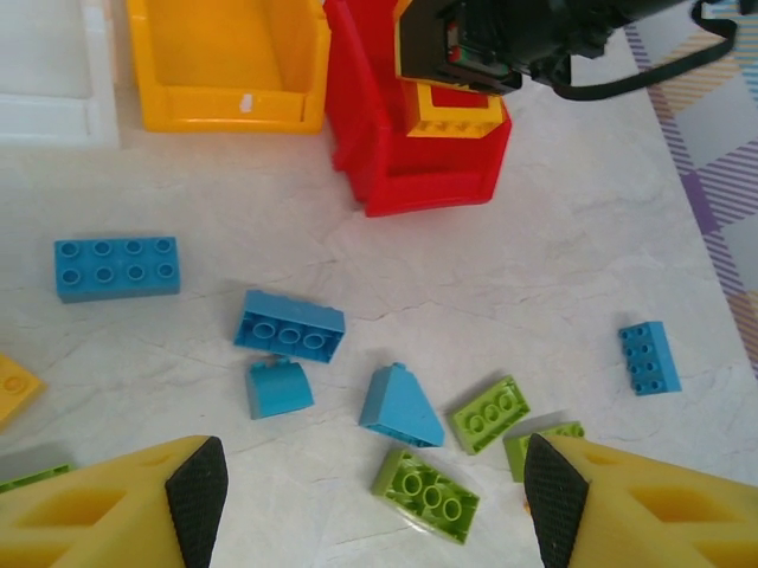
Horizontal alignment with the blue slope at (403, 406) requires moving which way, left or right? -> right
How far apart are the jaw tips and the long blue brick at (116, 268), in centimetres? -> 23.0 centimetres
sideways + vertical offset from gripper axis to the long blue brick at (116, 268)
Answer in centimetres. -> 14.6 centimetres to the left; 3.4 centimetres down
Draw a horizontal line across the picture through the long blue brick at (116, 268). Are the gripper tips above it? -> no
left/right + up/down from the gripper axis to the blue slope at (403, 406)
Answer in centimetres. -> 1.9 centimetres to the right; 12.6 centimetres down
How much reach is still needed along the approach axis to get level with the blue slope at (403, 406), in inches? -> 6.4 inches
